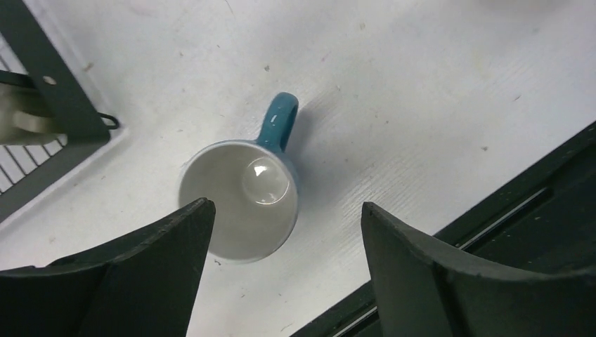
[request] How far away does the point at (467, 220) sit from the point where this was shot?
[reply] Maybe 0.282 m.
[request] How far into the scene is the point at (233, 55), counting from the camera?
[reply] Around 0.288 m.
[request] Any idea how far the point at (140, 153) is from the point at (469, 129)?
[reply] Somewhere around 0.320 m.
